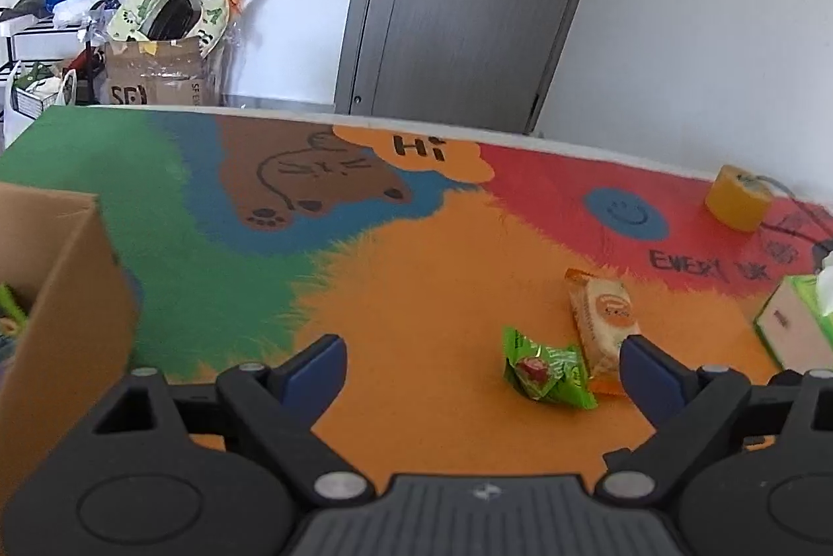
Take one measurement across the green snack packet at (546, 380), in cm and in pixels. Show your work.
Actual size ≈ 3.0 cm
Endpoints: (541, 400), (555, 348)
Apparent size = √((555 − 541)² + (400 − 348)²) = 54 px
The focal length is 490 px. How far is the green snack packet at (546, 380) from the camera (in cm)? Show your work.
Depth = focal length × actual size ÷ apparent size = 490 × 3.0 ÷ 54 = 27.2 cm
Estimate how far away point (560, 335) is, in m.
0.325
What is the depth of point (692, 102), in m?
1.176
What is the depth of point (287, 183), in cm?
37.9
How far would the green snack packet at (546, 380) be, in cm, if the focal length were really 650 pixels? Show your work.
Depth = focal length × actual size ÷ apparent size = 650 × 3.0 ÷ 54 = 36.1 cm
